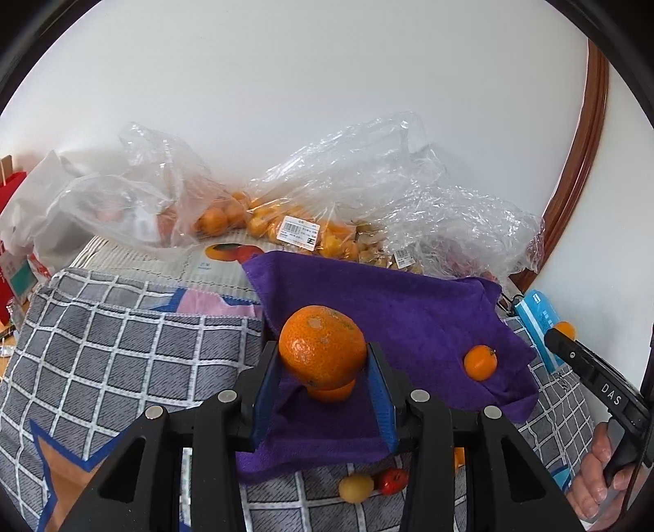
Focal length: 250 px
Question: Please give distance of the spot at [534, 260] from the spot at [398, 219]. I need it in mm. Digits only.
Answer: 367

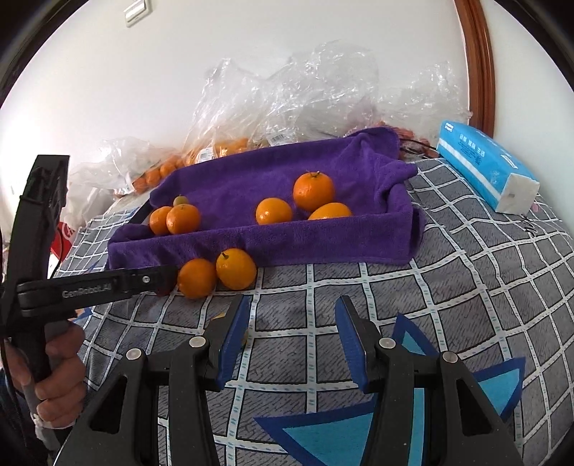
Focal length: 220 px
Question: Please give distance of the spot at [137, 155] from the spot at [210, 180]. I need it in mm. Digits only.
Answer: 221

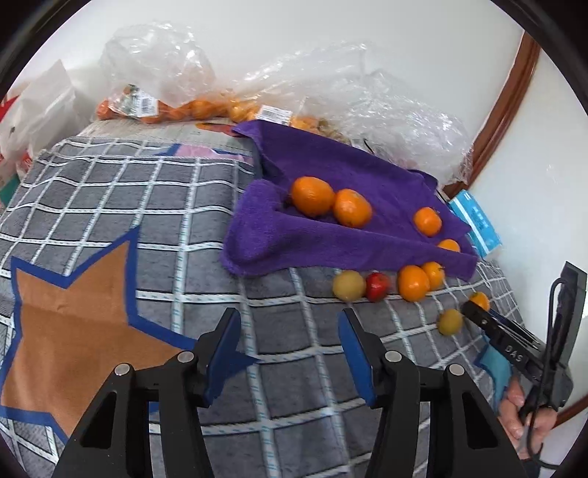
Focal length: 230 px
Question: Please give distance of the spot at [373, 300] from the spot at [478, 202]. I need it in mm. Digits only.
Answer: 691

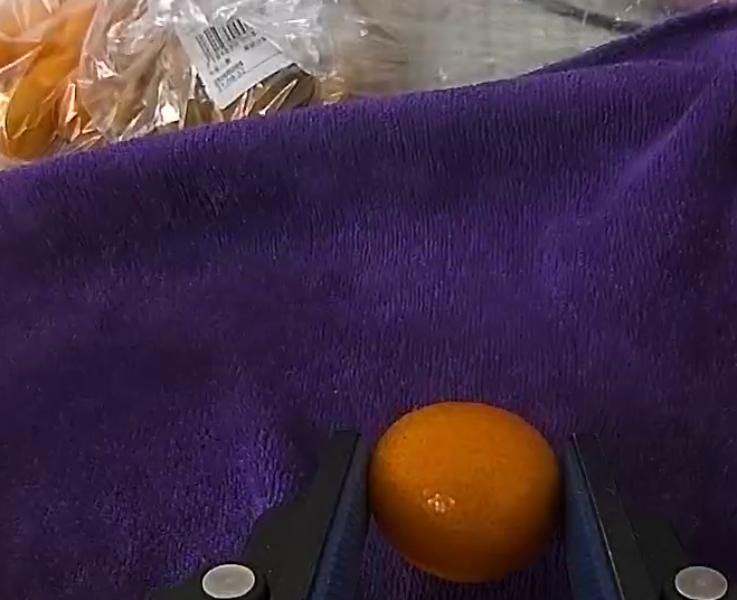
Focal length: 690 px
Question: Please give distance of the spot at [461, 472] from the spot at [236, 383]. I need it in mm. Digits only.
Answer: 70

